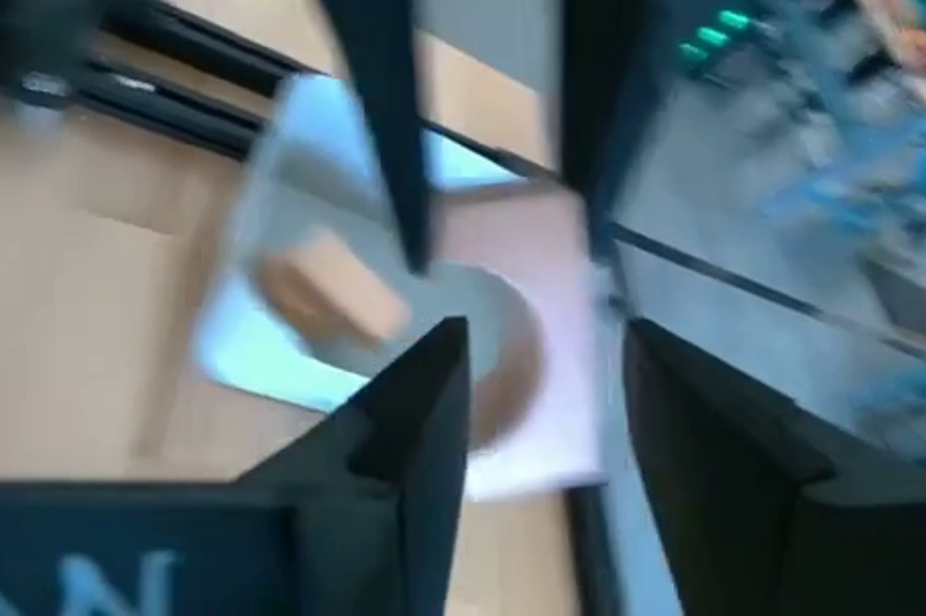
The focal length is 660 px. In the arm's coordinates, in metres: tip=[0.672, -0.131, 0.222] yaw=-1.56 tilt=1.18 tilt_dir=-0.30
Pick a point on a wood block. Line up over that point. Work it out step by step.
Wood block: pixel (336, 291)
Where the gripper would land: (150, 606)
Gap right in the picture ≈ 0.028 m
Gap up in the picture ≈ 0.127 m
Picture right, in the arm's axes = (cos(yaw), sin(yaw)) = (cos(-1.56), sin(-1.56)) = (0.011, -1.000)
Picture up, in the arm's axes = (-sin(yaw), cos(yaw)) = (1.000, 0.011)
Move = gap right × picture right + gap up × picture up = 0.028 × (0.011, -1.000) + 0.127 × (1.000, 0.011) = (0.127, -0.027) m
Target = tip + move = (0.672, -0.131) + (0.127, -0.027) = (0.799, -0.158) m
Length of the move = √(0.127² + (-0.027)²) = 0.130 m
Lined up to begin with (within 0.02 m)? 0.130 ≥ 0.02, so no
